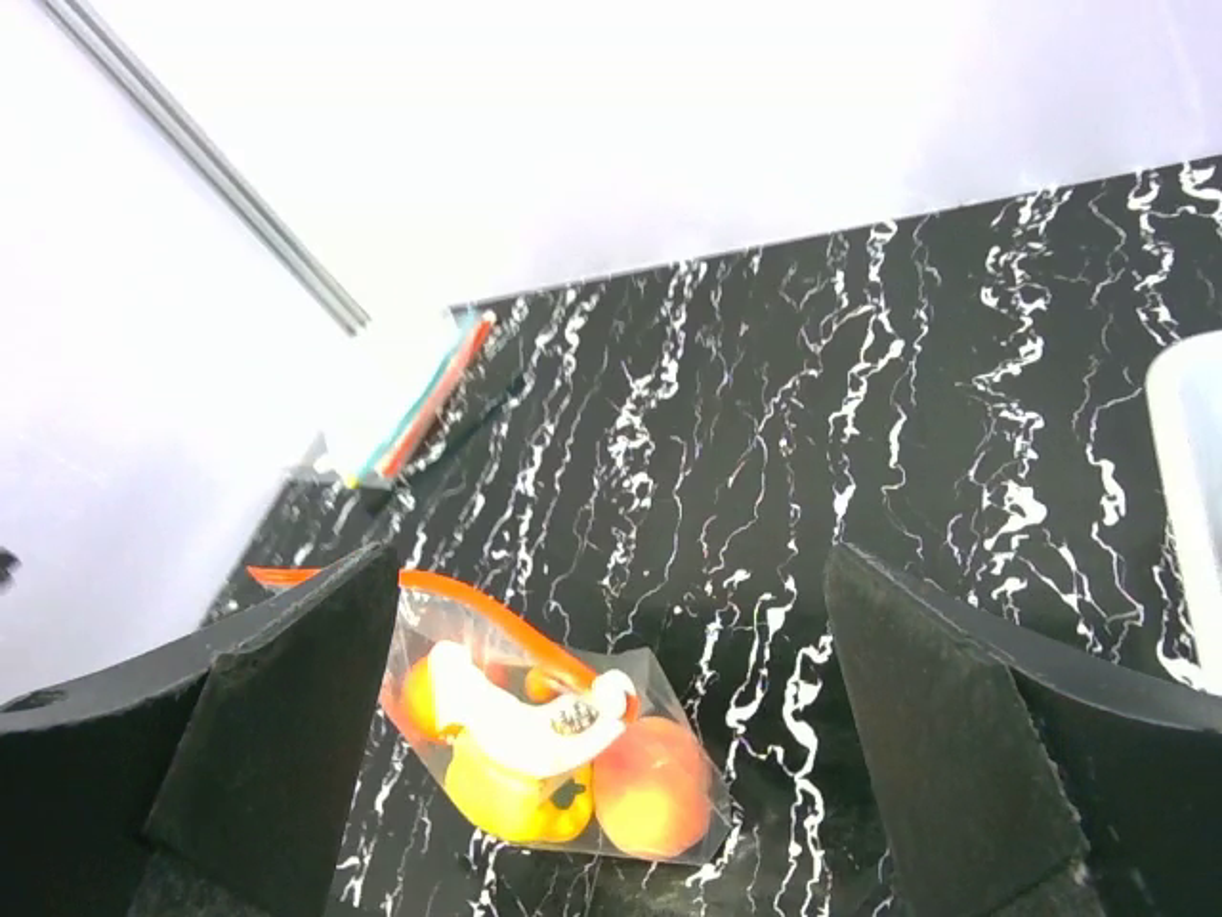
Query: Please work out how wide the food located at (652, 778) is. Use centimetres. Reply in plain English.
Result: The food located at (652, 778) is roughly 6.9 cm across.
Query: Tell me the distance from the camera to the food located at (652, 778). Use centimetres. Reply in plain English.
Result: From where the picture was taken, the food located at (652, 778) is about 44.5 cm away.
